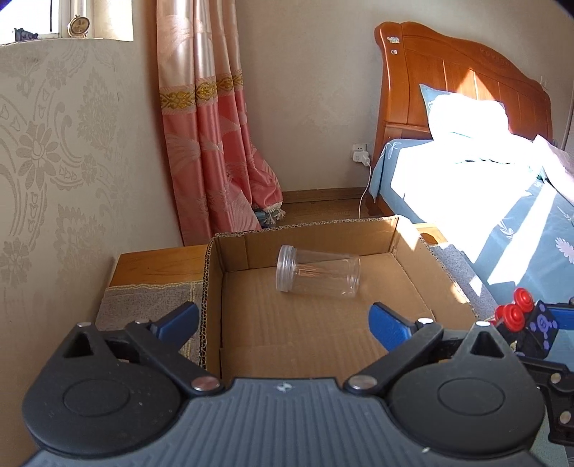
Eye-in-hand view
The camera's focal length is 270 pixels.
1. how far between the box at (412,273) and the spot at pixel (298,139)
It's about 1.142m.
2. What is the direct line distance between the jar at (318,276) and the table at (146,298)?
They're about 0.222m apart.
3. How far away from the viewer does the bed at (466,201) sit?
Looks like 0.732m.
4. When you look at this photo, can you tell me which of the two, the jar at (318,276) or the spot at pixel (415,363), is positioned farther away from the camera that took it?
That would be the jar at (318,276).
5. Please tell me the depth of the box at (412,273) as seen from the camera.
0.321m from the camera.
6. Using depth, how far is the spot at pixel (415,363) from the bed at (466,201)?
Estimated: 0.889m.
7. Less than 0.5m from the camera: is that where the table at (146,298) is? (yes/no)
yes
